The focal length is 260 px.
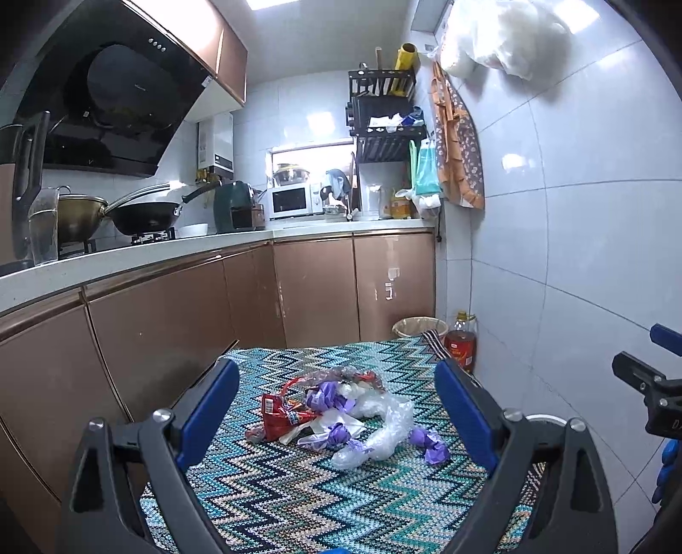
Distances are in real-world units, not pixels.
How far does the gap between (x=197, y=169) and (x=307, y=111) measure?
1000mm

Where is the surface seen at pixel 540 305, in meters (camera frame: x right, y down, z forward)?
(0.664, 0.061, 0.667)

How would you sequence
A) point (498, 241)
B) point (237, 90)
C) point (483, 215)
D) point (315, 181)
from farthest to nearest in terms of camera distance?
point (315, 181) > point (237, 90) > point (483, 215) > point (498, 241)

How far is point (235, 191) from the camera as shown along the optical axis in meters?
1.377

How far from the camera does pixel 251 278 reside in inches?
43.31

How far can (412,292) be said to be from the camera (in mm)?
1451

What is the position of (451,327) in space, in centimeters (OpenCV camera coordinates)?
(59.6, 21.4, 127.2)

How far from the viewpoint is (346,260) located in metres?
1.431

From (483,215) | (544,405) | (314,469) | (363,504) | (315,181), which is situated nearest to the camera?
(363,504)

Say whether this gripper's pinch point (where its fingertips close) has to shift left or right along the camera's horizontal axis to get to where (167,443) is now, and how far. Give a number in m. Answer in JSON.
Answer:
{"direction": "left", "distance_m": 0.052}

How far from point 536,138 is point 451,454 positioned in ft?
2.856

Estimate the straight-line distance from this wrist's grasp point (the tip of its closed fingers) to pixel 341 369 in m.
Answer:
0.308

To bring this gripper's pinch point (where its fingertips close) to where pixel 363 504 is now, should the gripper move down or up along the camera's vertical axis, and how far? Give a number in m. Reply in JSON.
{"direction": "down", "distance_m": 0.236}

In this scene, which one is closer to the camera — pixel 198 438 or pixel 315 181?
pixel 198 438

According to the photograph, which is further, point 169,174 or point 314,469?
point 169,174

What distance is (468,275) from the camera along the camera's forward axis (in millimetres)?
1229

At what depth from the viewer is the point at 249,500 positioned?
246mm

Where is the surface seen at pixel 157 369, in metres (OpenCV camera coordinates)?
(-0.408, 0.187, 0.469)

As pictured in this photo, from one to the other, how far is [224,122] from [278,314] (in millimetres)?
1466

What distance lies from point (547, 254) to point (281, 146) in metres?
1.937

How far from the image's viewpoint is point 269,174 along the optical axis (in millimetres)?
1898

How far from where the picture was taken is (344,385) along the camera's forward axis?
41.0cm

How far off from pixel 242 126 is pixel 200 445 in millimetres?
2328

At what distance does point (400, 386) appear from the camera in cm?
50.0

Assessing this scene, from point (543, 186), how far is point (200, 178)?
1.870 meters

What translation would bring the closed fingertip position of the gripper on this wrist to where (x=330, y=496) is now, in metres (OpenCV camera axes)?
(-0.008, 0.236, 0.127)
